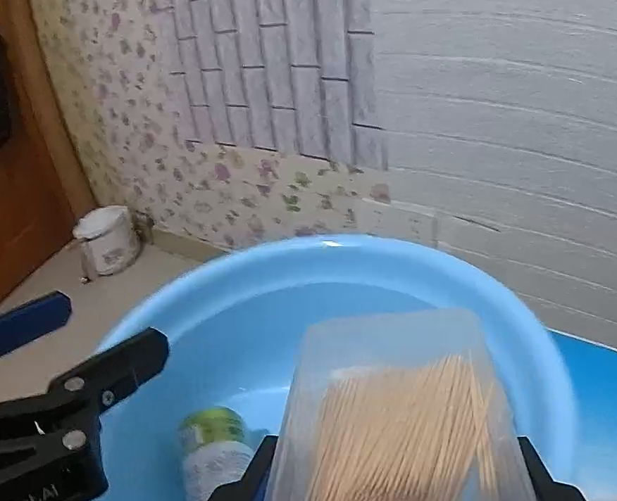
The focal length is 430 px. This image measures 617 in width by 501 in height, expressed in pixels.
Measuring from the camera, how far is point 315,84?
84.6cm

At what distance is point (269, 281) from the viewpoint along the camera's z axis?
0.288 m

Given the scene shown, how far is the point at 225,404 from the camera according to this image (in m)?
0.287

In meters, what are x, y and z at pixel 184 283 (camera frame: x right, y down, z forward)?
(-0.082, 0.019, 0.274)

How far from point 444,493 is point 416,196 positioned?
79.7 centimetres

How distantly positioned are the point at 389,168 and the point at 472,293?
65.6cm

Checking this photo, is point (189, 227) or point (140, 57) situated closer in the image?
point (140, 57)

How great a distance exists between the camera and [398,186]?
85.7 centimetres

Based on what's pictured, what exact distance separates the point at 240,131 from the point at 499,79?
65.6 cm

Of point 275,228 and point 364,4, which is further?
point 275,228

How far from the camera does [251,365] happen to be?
29.4cm

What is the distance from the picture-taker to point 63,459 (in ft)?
0.291

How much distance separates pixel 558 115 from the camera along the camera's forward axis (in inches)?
22.50

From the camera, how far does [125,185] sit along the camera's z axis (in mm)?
1671

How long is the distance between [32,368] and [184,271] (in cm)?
69.4

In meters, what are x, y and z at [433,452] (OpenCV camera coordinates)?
(0.030, 0.050, 0.095)

